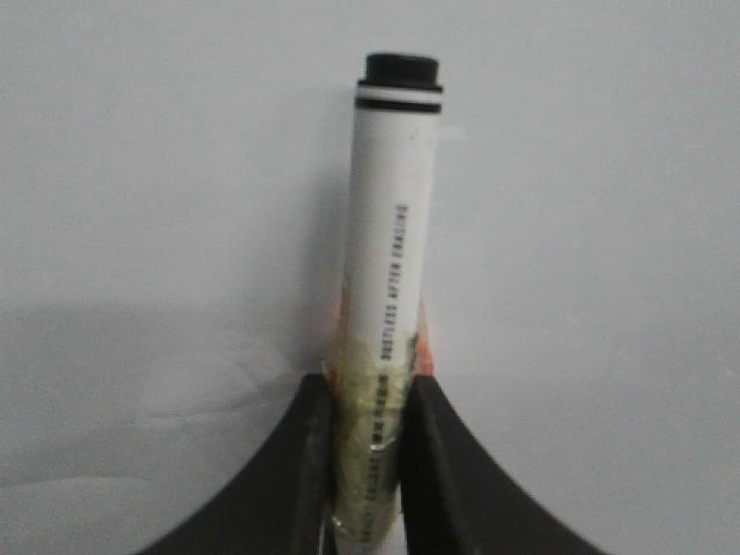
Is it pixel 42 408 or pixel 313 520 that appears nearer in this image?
pixel 313 520

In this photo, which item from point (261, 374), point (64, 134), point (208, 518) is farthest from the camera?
point (261, 374)

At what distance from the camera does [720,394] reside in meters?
0.162

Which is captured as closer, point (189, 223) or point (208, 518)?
point (208, 518)

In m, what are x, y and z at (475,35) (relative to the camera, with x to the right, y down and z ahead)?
(0.022, -0.046, 0.121)

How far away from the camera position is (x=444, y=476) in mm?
77

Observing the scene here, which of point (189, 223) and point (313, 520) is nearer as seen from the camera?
point (313, 520)

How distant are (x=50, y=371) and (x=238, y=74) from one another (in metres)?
0.076

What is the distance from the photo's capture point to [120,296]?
0.399ft

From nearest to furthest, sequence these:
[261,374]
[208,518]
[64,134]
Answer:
[208,518]
[64,134]
[261,374]

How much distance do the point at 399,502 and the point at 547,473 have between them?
62 mm

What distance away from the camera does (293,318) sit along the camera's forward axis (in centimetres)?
13.1

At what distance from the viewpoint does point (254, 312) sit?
12.8cm

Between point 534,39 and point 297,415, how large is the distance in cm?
9.1

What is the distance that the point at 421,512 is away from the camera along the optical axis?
0.085 meters

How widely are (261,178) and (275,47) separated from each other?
1.05 inches

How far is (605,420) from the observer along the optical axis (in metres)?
0.158

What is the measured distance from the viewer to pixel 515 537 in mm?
65

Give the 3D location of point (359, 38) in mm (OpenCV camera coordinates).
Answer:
(-2, -45, 118)

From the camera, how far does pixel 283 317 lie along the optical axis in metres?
0.130

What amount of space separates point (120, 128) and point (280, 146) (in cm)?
3.2

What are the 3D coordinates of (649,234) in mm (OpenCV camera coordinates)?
(67, -5, 137)
